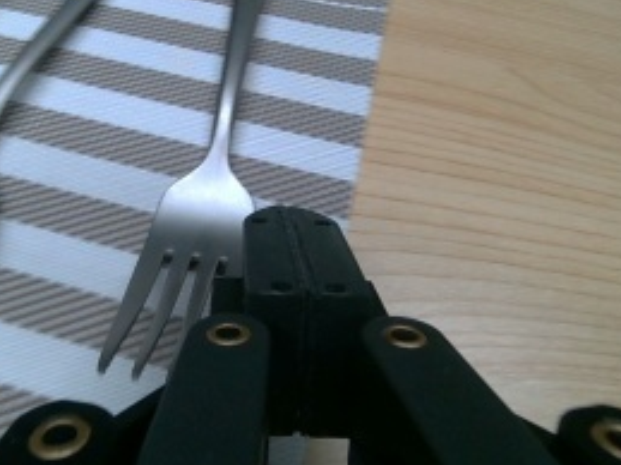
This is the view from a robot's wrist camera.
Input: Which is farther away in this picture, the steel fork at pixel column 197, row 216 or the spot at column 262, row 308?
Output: steel fork at pixel column 197, row 216
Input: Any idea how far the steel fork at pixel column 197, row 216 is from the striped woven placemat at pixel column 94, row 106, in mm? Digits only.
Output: 45
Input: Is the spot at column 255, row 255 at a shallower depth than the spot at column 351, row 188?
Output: yes
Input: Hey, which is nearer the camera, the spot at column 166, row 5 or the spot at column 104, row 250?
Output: spot at column 104, row 250
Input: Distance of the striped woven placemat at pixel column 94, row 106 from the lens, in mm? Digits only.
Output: 133
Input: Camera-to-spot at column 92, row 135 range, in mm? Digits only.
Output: 128
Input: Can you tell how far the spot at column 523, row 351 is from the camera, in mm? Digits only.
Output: 120
